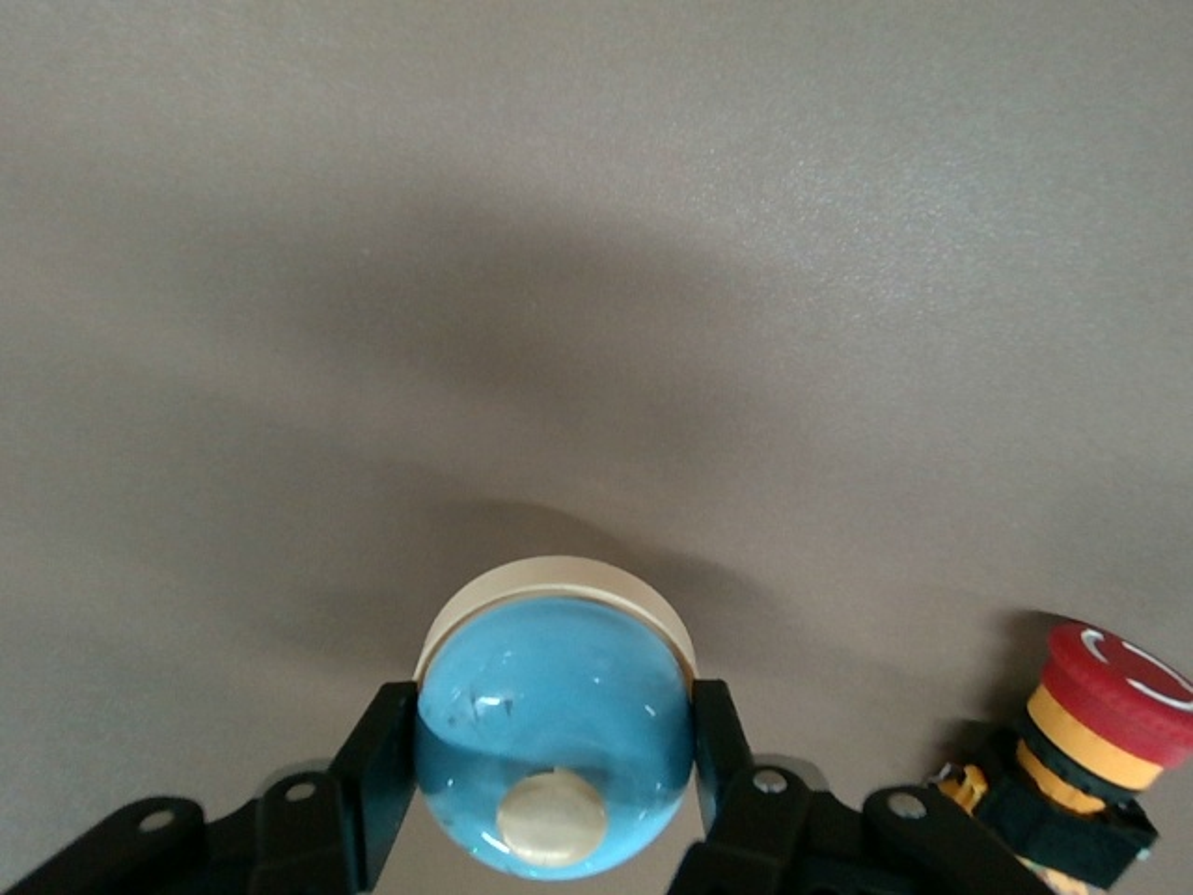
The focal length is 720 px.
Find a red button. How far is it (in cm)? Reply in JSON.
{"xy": [1111, 685], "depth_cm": 16.0}
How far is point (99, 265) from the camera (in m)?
0.183
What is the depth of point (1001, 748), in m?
0.185
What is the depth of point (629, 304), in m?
0.175
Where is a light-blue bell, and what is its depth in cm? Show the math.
Position in the image: (556, 666)
Edge pixels: (420, 718), (690, 718)
Size in the image = 690 - 420 = 270 px
True size ≈ 5.2 cm
Depth = focal length * true size / size in the image = 720 * 5.2 / 270 = 13.9 cm
